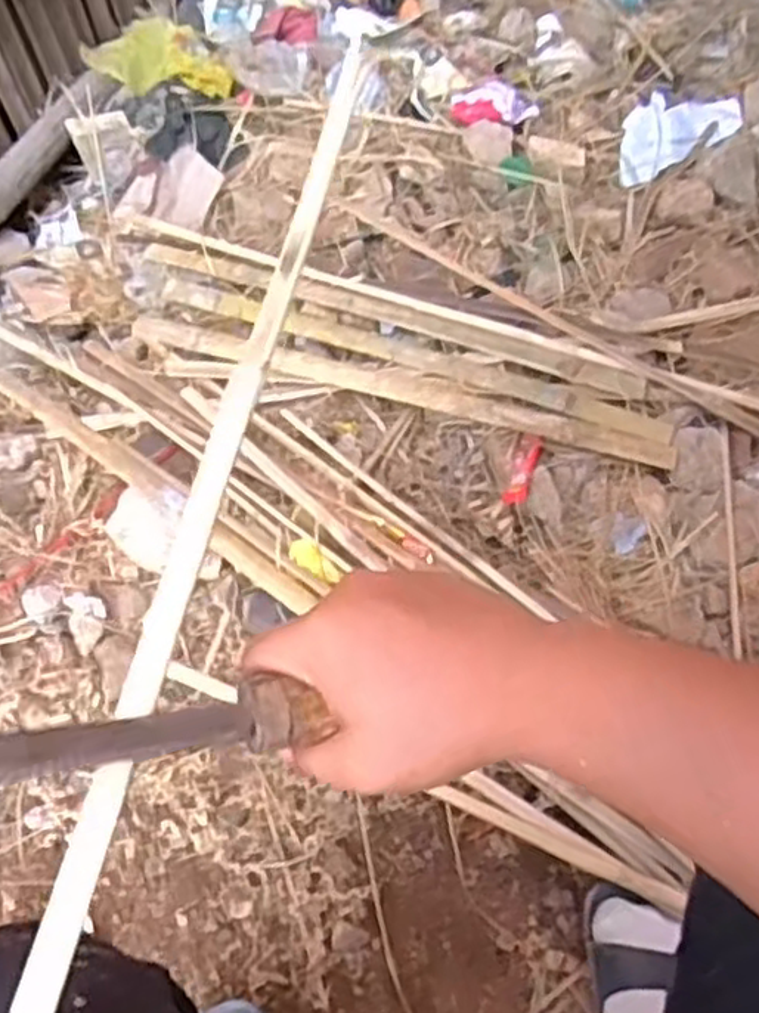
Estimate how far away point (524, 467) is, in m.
0.912
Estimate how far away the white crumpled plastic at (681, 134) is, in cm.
113.6
